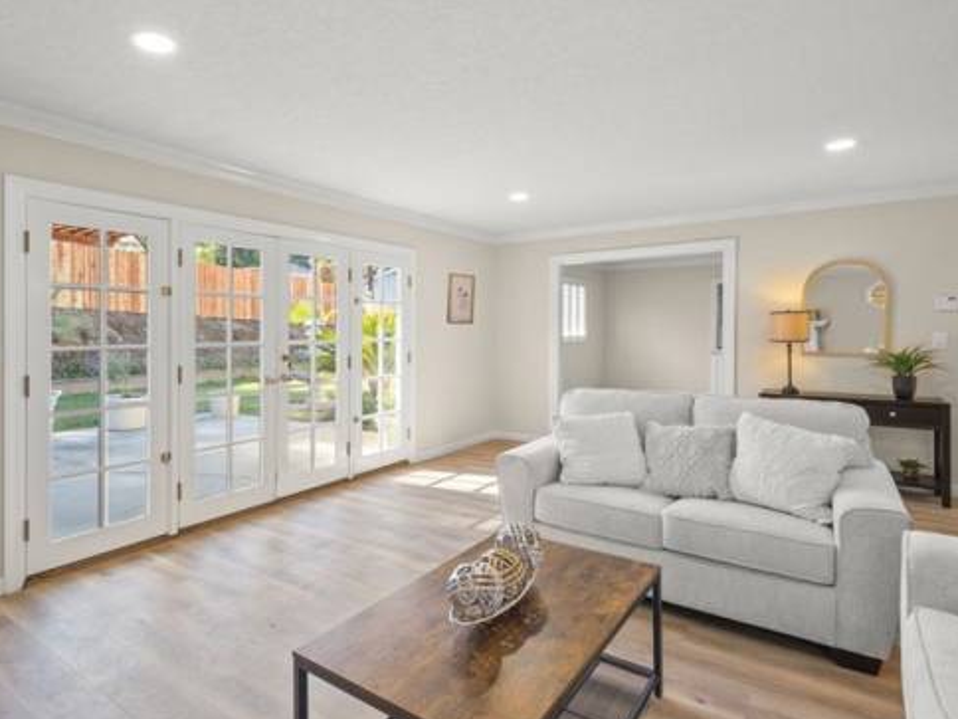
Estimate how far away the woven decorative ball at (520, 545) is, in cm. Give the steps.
Endpoints: (498, 530), (540, 557)
Physical span ~ 16.8 cm
Apparent span = sqrt((540 - 498)**2 + (557 - 530)**2) = 50 px
Focal length ~ 580 px
Depth = focal length * physical span / apparent span = 580 * 16.8 / 50 = 194.9 cm
